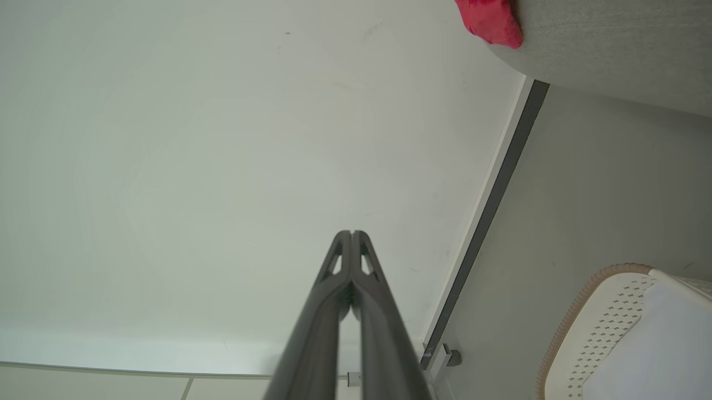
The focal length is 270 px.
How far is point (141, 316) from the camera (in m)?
0.92
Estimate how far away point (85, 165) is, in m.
0.63
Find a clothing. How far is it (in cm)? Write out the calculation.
Pixel: (489, 20)
Opposite edges: (464, 24), (519, 24)
Span in pixels = 519 − 464 = 55 px
Actual span ≈ 5.5 cm
Depth = focal length × actual span ÷ span in pixels = 270 × 5.5 ÷ 55 = 27.0 cm
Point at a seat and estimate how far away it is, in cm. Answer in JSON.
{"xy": [612, 50], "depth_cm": 19.0}
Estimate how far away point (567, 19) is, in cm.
20.6
